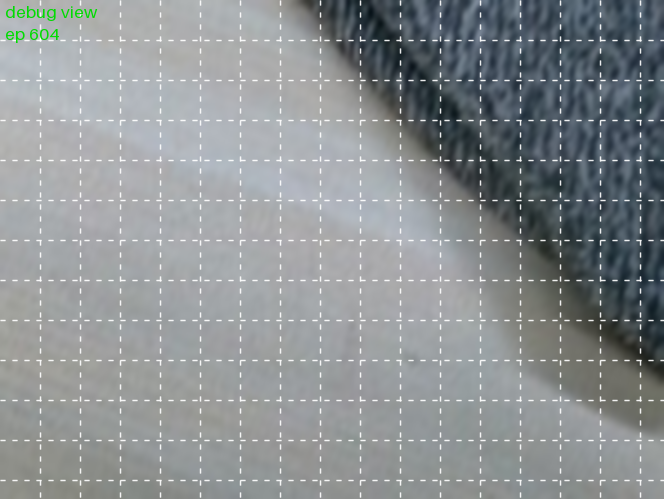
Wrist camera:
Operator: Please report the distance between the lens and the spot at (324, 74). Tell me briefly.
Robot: Roughly 6.9 inches from the viewpoint.
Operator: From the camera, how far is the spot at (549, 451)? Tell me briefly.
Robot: 5.8 inches or so.
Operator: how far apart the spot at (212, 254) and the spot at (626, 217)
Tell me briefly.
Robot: Roughly 2.4 inches.
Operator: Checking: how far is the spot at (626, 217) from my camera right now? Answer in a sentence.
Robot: The camera is 5.7 inches from the spot at (626, 217).
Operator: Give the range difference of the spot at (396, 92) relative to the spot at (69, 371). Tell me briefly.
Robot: Something like 1.0 inches.
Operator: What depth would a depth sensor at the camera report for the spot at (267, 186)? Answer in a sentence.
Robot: That's 6.4 inches.
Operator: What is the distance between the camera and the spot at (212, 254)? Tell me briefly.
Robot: Roughly 6.1 inches from the viewpoint.
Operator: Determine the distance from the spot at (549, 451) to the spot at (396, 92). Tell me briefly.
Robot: Straight line: 2.5 inches.
